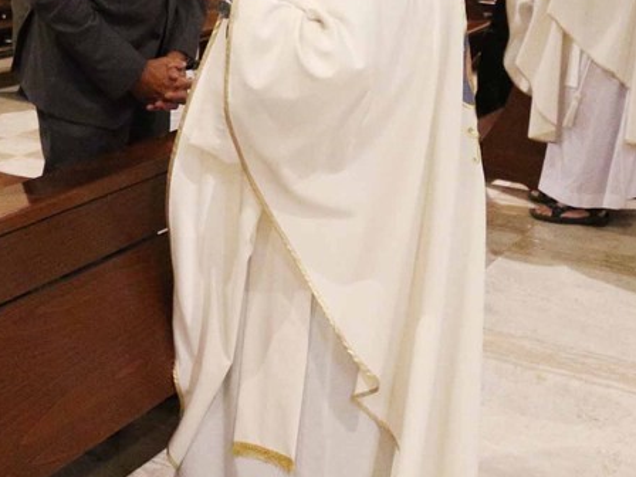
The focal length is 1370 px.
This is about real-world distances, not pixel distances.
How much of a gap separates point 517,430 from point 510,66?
2.26 meters

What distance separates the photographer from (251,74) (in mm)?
2449

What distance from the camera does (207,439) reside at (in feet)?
8.85

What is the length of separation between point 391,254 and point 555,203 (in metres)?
3.59

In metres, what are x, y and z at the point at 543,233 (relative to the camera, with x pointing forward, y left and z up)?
(5.73, -0.89, 0.03)

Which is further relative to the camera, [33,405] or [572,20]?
[572,20]

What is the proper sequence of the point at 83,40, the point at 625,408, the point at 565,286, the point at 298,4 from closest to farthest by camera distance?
the point at 298,4
the point at 83,40
the point at 625,408
the point at 565,286

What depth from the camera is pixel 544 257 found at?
5410 mm

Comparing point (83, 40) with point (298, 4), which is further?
point (83, 40)

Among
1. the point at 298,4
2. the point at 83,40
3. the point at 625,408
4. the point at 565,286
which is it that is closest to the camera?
the point at 298,4

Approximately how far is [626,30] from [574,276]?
39.9 inches

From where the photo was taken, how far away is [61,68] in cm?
324

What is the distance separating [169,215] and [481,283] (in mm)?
607

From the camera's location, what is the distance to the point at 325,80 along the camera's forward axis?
2419 millimetres

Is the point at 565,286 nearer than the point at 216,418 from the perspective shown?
No

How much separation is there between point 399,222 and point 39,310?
0.71m

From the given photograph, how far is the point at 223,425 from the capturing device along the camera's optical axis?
2683 millimetres

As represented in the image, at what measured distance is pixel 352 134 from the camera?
2.48 m

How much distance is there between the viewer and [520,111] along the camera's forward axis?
6.19 m

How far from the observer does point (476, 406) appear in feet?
8.86

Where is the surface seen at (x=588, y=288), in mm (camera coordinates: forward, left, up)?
(5118, -948, -171)

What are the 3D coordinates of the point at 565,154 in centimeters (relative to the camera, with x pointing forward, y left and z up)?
(578, -99, 35)

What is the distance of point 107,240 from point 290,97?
0.61 m
